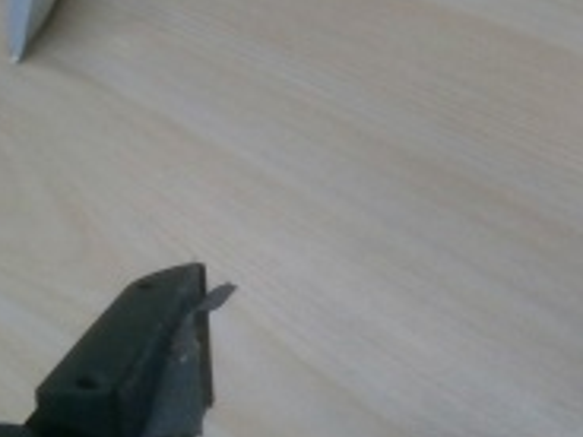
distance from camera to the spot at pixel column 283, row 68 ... 21.1 centimetres.
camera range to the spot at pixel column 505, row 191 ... 16.8 centimetres.
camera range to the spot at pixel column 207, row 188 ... 18.8 centimetres.
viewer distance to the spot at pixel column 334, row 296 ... 16.0 centimetres.
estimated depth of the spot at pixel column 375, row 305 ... 15.7 centimetres.
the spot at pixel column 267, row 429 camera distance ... 14.4 centimetres.
